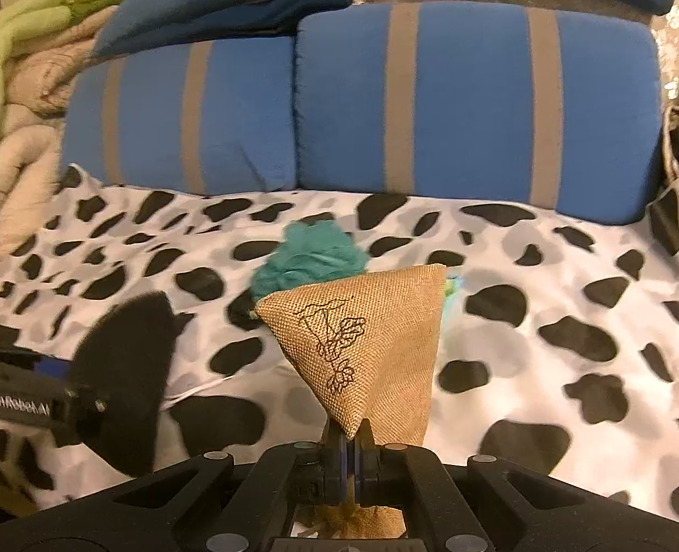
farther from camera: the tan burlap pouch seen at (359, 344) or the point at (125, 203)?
the point at (125, 203)
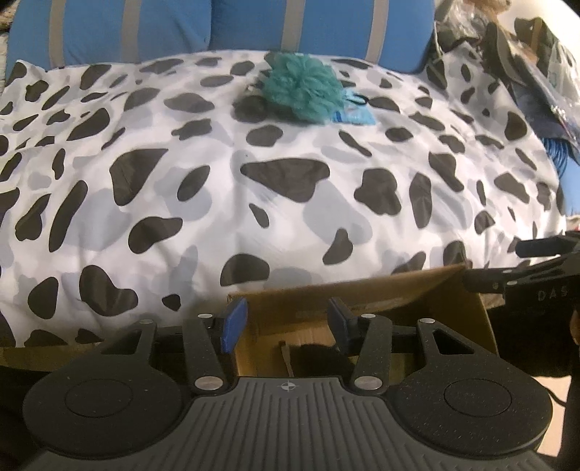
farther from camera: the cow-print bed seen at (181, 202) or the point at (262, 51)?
the point at (262, 51)
